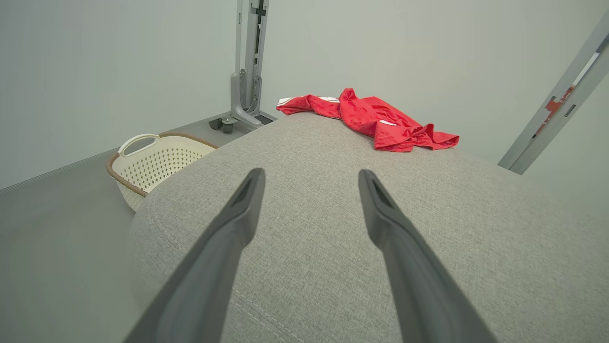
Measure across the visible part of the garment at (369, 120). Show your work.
Physical size ≈ 29.7 cm
Edge pixels: (305, 96), (442, 148)
Apparent size = sqrt((442 - 305)^2 + (148 - 96)^2) = 147 px
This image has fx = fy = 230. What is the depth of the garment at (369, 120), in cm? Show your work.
Distance = focal length * physical size / apparent size = 230 * 29.7 / 147 = 46.5 cm
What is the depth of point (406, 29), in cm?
69.7
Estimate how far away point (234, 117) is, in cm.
102.0
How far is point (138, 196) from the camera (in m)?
0.48
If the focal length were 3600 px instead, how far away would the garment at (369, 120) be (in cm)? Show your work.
Distance = focal length * physical size / apparent size = 3600 * 29.7 / 147 = 727.3 cm
